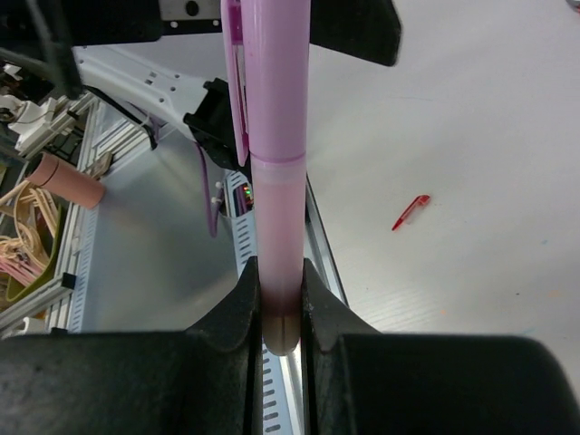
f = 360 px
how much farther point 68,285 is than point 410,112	22.6 cm.
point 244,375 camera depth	6.2 cm.
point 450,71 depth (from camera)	42.9 cm.
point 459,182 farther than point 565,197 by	5.8 cm.
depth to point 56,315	66.5 cm.
